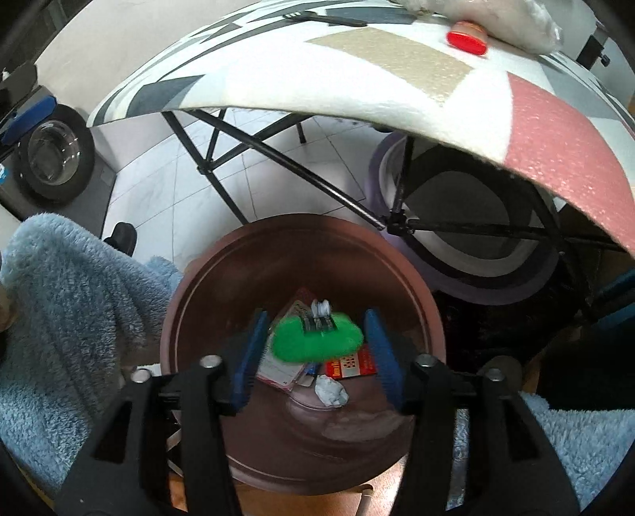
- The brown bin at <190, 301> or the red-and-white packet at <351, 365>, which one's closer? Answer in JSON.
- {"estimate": "brown bin"}
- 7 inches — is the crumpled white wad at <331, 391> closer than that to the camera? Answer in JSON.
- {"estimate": false}
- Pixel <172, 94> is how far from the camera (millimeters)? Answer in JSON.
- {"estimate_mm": 110}
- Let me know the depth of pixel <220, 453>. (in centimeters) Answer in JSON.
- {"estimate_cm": 4.1}
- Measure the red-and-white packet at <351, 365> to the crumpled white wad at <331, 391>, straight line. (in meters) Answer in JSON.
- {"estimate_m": 0.054}
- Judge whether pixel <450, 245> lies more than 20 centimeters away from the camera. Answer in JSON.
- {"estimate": true}
